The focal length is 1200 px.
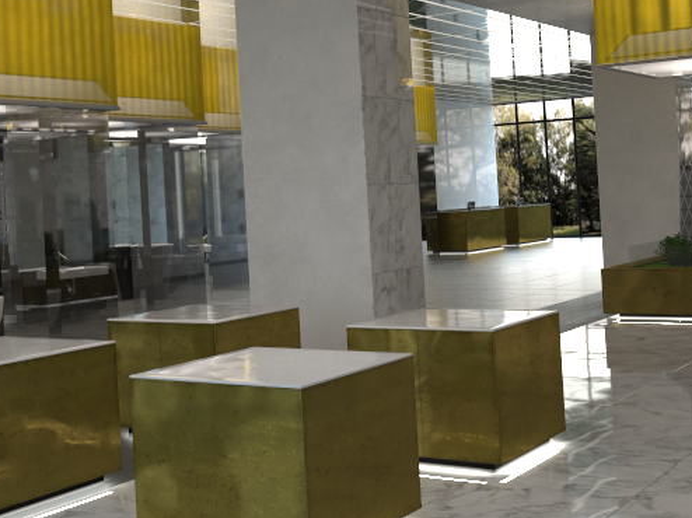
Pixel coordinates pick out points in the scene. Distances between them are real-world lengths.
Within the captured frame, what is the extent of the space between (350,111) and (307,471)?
7103 mm

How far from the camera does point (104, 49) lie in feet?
62.8

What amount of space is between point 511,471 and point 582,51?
2591cm

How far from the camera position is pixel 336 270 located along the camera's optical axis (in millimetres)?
13882

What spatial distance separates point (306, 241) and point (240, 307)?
6.13 ft

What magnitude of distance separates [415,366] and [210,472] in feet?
9.85

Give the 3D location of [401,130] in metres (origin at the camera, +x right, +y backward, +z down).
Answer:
(0.62, -14.45, -1.52)

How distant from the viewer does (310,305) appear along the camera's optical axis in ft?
46.2

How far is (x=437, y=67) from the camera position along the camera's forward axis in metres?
36.3

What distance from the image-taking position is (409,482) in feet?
27.5

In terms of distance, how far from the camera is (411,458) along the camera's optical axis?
331 inches

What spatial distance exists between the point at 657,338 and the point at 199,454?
1203 centimetres

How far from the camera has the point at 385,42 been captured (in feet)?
46.4

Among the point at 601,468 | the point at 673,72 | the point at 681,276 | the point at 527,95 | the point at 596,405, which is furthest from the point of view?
the point at 527,95

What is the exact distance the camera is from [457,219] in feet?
144

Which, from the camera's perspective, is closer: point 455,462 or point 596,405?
point 455,462

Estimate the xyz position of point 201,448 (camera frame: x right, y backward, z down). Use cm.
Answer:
(-92, -751, 118)

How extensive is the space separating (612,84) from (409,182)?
42.2 ft

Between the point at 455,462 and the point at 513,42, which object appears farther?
the point at 513,42

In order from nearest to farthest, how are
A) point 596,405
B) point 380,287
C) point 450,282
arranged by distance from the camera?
point 596,405, point 380,287, point 450,282

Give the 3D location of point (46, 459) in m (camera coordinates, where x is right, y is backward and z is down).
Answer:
(-2.27, -8.96, 1.54)

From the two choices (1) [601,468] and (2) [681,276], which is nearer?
(1) [601,468]

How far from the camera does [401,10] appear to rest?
14542mm
